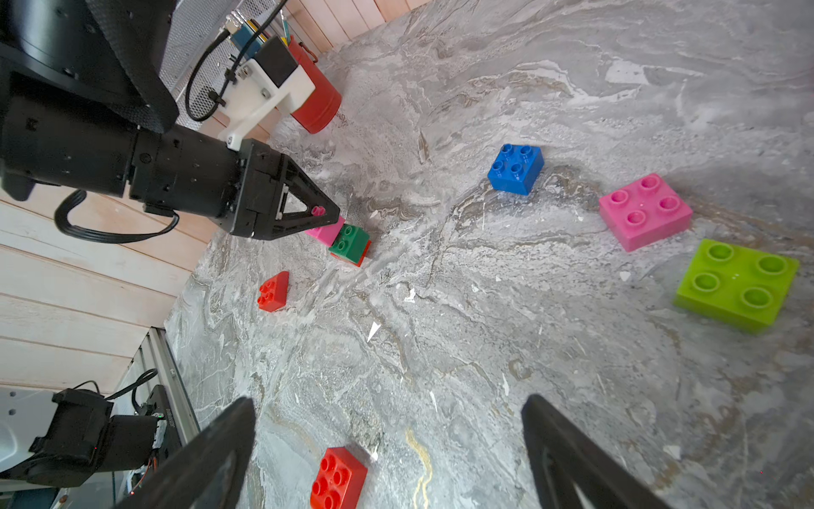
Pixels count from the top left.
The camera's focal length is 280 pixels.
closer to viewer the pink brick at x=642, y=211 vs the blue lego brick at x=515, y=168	the pink brick
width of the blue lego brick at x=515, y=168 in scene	3.6 cm
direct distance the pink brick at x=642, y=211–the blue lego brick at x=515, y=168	8.9 cm
